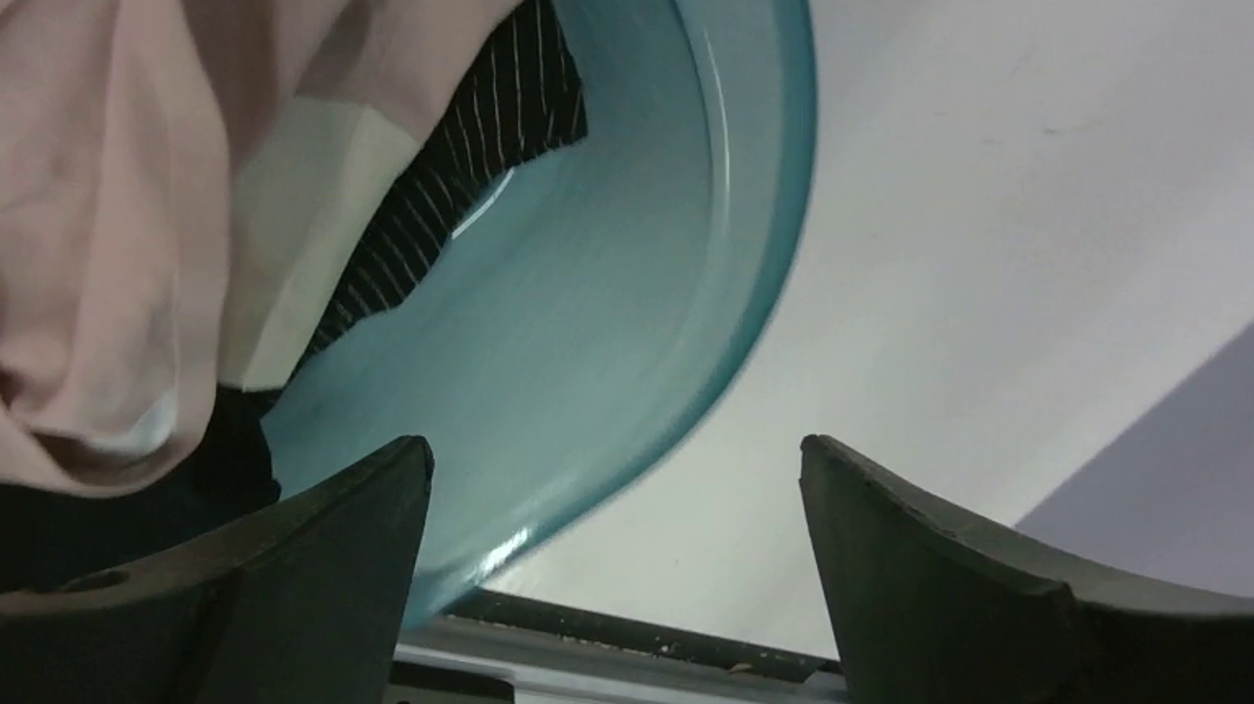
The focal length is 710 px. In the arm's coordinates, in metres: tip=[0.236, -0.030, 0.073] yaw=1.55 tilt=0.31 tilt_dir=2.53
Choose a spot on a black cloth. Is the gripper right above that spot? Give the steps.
Black cloth: pixel (18, 538)
Where the gripper would land: (574, 293)
Offset right in the image: about -0.134 m
Offset up in the image: about -0.022 m
Image right, in the arm's axes = (cos(yaw), sin(yaw)) = (cos(1.55), sin(1.55)) = (0.021, 1.000)
Image up, in the arm's axes = (-sin(yaw), cos(yaw)) = (-1.000, 0.021)
Move = offset right * image right + offset up * image up = -0.134 * (0.021, 1.000) + (-0.022) * (-1.000, 0.021) = (0.019, -0.134) m
Goal = tip + move = (0.236, -0.030) + (0.019, -0.134) = (0.255, -0.164) m
Length of the move = sqrt(0.019^2 + (-0.134)^2) = 0.135 m
Lined up (within 0.02 m)? 0.135 >= 0.02, so no
